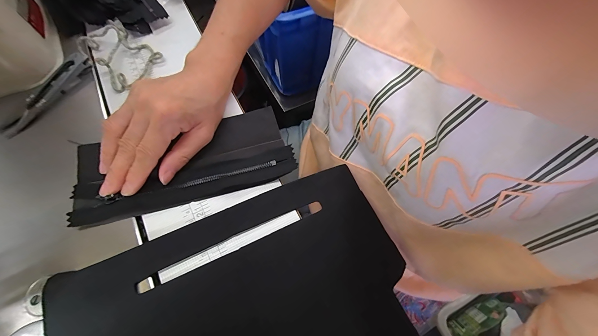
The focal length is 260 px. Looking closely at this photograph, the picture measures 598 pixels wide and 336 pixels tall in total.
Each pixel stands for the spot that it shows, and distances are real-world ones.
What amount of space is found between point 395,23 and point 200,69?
0.172m

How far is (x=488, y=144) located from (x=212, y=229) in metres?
0.202

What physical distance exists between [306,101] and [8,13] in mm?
452

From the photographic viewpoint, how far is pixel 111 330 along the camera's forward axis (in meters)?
0.182

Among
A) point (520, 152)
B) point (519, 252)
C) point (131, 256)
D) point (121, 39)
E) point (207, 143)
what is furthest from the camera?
point (121, 39)

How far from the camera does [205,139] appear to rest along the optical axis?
239mm

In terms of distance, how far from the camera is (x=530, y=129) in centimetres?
13.6

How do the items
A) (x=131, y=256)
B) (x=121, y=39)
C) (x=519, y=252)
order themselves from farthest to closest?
(x=121, y=39), (x=131, y=256), (x=519, y=252)

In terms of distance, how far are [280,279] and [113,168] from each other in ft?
0.561

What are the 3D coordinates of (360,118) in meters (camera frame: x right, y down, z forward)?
(0.052, -0.042, 0.222)

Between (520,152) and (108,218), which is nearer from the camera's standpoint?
(520,152)

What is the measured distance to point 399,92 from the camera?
7.36 inches

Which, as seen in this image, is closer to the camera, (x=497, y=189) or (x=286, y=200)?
(x=497, y=189)

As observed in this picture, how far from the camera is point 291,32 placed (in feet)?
1.464

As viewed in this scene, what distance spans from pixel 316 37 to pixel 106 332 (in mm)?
497

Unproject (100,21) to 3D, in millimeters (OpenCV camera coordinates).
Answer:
(-237, -175, 310)

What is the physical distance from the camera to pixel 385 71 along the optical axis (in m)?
0.193

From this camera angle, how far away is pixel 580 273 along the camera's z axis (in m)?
0.144

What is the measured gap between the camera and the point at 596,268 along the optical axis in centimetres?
13.8

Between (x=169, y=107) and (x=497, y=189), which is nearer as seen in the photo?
(x=497, y=189)

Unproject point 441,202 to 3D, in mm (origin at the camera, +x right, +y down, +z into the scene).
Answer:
(95, 23, 174)

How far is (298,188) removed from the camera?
23.9 centimetres

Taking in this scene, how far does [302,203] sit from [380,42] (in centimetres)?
14.3
